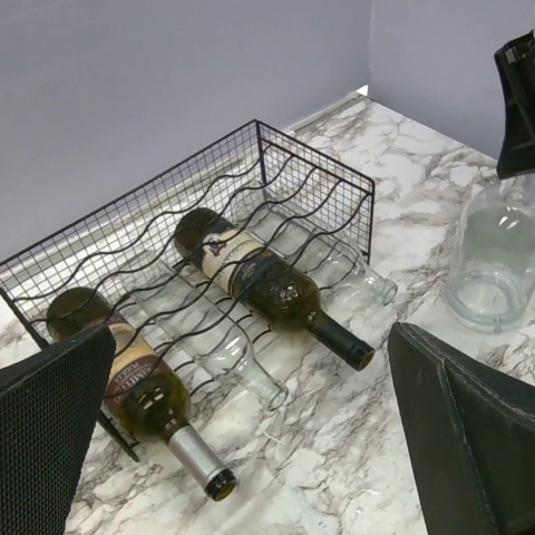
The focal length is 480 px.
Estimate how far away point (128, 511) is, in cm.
45.9
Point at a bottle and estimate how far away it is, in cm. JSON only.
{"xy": [145, 395], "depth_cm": 45.9}
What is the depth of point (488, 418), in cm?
8.4
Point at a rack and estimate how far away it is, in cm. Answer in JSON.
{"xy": [260, 162], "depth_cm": 75.0}
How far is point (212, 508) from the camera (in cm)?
45.5
